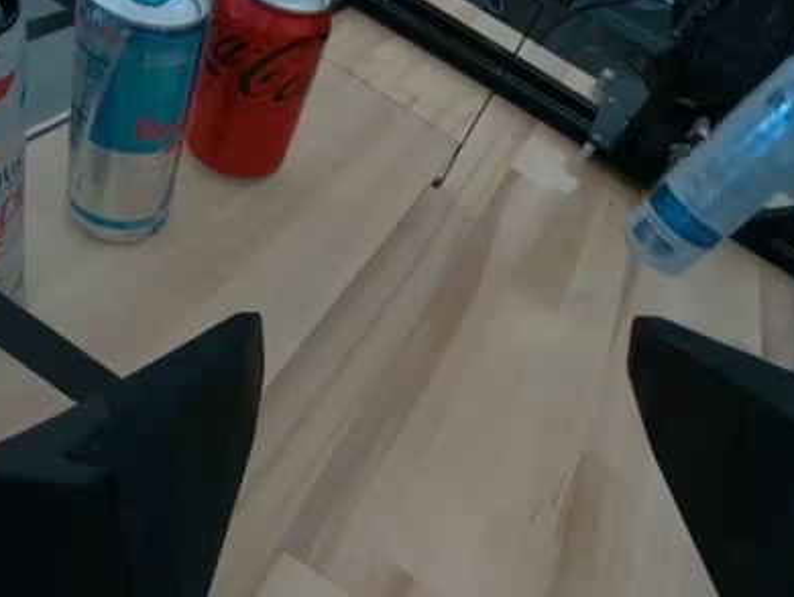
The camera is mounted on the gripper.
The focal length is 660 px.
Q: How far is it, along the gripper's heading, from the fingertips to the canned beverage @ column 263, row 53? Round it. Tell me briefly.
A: Still 26 centimetres.
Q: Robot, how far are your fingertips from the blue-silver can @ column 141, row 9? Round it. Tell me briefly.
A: Roughly 23 centimetres.
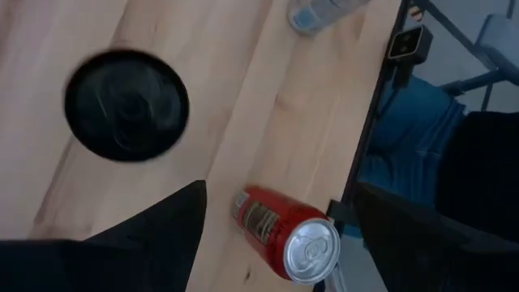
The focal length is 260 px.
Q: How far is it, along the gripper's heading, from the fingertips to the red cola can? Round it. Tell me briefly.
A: Still 8 centimetres.
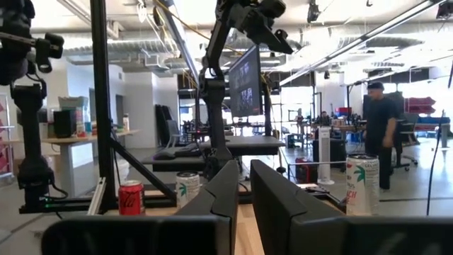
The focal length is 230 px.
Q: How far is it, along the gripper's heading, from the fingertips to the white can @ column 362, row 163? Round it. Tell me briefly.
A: Still 29 centimetres.
